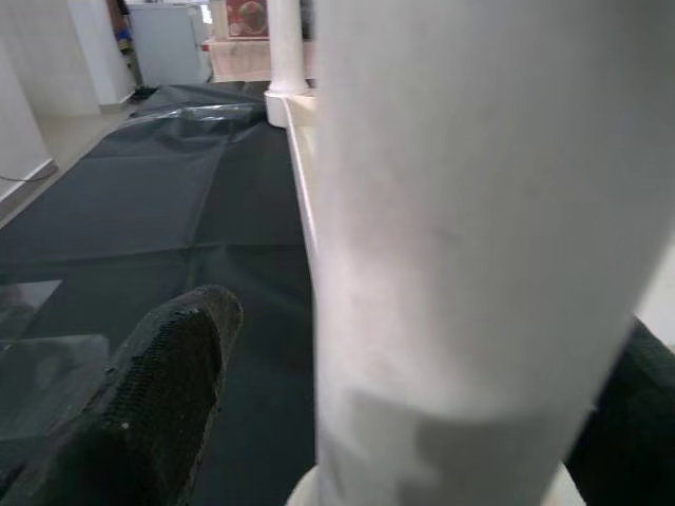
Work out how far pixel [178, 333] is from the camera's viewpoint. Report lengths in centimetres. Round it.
7 cm

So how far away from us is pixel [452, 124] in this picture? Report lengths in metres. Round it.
0.06 m

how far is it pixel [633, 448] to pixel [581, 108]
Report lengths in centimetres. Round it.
5 cm

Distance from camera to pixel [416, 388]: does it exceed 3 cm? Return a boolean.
True

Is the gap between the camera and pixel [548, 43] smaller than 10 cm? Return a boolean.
True

